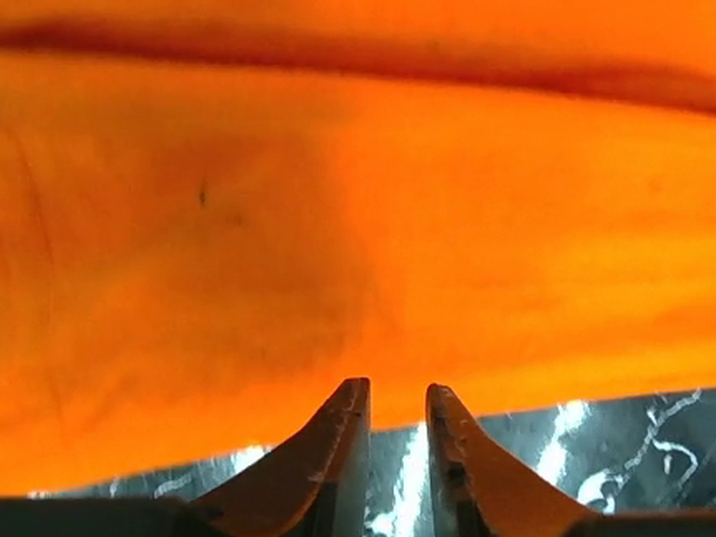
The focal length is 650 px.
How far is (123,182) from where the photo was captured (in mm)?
125

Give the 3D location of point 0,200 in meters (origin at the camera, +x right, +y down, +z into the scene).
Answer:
(-0.064, -0.012, 0.121)

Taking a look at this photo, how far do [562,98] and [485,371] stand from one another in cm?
7.8

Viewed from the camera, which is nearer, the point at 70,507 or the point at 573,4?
the point at 70,507

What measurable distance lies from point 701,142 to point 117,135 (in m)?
0.14

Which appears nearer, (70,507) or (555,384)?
(70,507)

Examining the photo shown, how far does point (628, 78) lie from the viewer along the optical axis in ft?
0.48

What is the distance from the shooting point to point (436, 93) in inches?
5.34

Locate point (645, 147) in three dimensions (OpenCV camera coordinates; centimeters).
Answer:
(7.1, -3.0, 15.7)

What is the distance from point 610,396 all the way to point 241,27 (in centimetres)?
15.9

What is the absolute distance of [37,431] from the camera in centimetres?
14.1

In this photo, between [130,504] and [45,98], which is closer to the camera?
[130,504]

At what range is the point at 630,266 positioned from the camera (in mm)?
179

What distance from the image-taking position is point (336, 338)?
0.527 ft

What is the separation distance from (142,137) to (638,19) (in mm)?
106

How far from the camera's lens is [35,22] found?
10.9cm

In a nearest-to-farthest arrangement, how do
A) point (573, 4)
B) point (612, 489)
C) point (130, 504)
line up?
point (130, 504), point (573, 4), point (612, 489)

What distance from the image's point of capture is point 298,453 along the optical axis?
0.316ft

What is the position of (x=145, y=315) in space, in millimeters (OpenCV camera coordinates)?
(-45, 10, 140)

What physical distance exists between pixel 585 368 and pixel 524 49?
104 millimetres

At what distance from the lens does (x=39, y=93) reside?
0.371ft

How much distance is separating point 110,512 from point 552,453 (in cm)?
20.8

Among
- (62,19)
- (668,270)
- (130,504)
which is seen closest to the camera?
(130,504)
